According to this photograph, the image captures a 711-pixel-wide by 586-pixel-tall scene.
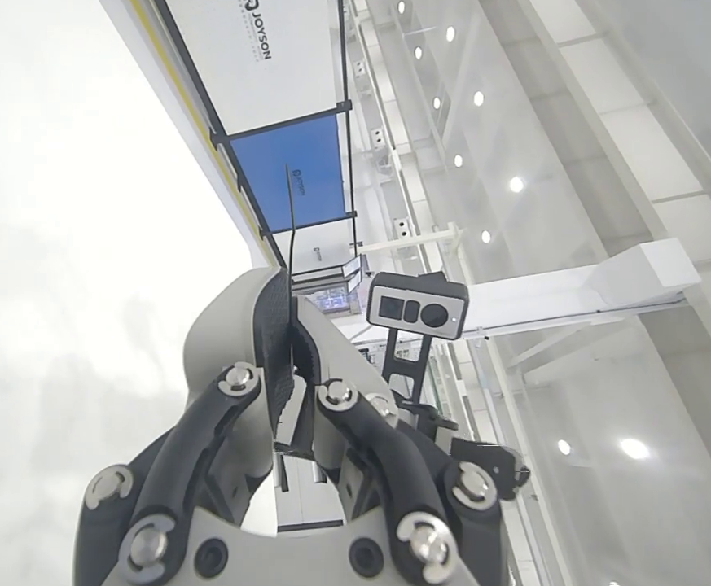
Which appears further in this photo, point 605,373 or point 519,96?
point 519,96

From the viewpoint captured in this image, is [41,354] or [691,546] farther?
[691,546]

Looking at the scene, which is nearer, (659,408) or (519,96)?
(659,408)

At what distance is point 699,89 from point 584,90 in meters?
0.707

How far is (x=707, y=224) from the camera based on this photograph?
2768 mm

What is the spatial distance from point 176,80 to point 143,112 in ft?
6.579

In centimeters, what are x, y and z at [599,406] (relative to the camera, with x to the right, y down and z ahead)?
(217.0, 102.7, 376.7)

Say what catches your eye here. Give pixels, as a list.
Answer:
- thin black zip tie [291,216]

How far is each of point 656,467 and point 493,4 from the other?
4.617 meters

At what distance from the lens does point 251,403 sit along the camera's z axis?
87mm

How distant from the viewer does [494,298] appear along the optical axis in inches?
127.43

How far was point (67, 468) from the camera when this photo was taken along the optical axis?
0.678 ft

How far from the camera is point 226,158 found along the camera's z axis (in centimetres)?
267.9

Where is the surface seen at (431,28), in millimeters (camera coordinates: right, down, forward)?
(953, -3426, 5021)

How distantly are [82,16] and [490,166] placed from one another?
15.618 feet

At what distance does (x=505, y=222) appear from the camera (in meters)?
4.493

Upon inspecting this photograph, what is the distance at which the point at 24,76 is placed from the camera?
0.714ft

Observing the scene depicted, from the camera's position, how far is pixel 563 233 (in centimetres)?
380.8
